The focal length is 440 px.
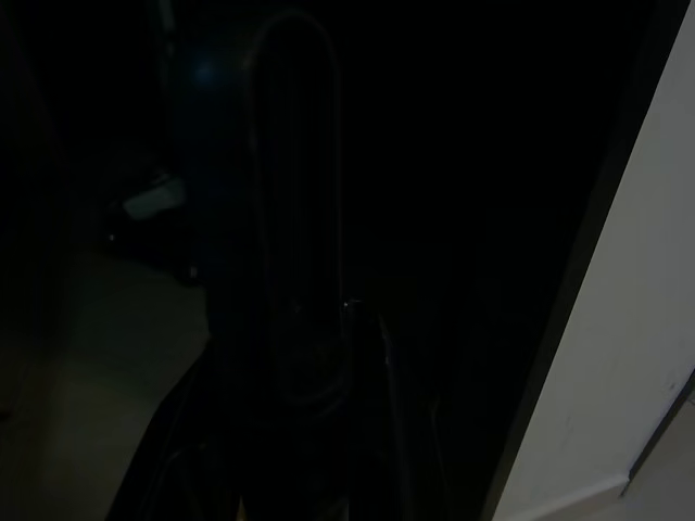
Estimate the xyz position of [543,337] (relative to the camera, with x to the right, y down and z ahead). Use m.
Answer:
(0.222, 0.095, 0.502)

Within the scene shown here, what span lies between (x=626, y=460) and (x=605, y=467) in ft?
0.16

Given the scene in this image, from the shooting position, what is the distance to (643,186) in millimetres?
439

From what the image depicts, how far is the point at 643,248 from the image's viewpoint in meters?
0.49

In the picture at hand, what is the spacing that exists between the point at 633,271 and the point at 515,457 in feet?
1.03

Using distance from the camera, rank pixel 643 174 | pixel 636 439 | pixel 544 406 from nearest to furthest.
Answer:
pixel 643 174
pixel 544 406
pixel 636 439

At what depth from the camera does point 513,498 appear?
0.70 m

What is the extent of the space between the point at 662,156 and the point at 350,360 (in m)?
0.48

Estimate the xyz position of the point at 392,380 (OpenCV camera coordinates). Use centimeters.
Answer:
(0.7, 2.0, 7.0)

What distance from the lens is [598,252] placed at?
46.4 cm

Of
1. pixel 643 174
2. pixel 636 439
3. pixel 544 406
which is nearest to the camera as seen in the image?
pixel 643 174

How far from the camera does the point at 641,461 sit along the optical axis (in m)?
0.82

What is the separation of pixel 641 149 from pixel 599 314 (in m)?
0.21

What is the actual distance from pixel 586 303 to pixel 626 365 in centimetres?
18.9

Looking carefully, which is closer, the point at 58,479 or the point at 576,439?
the point at 576,439

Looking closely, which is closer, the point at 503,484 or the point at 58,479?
the point at 503,484

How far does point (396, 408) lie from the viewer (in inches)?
2.62

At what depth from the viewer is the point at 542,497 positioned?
741 mm

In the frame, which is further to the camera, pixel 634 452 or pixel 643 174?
pixel 634 452

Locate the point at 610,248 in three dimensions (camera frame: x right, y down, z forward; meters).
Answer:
(0.279, -0.006, 0.469)

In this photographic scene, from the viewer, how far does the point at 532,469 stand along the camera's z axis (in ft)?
2.22

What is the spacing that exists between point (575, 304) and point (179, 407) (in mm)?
511

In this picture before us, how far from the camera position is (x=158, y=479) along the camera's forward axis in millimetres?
62
